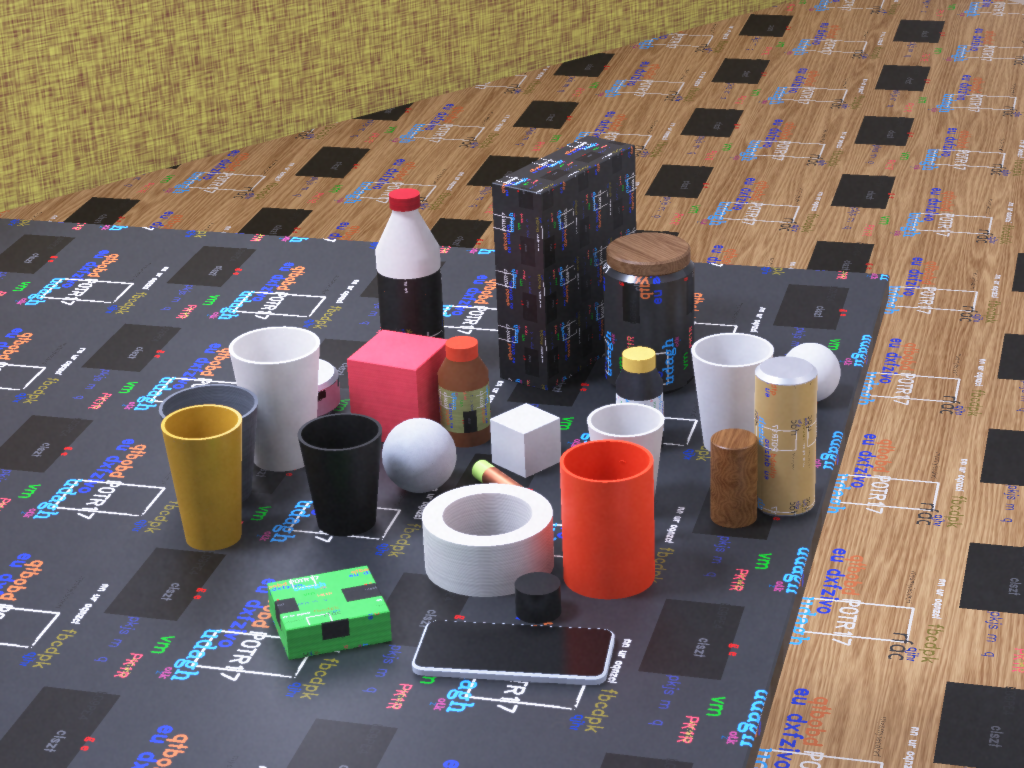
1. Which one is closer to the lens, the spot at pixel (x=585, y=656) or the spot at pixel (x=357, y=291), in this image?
The spot at pixel (x=585, y=656)
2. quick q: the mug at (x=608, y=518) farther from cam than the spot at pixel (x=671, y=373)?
No
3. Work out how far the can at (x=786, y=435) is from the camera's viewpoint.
1.9 metres
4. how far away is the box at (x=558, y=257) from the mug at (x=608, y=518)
0.4 metres
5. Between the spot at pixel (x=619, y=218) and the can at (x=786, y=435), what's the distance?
0.4 metres
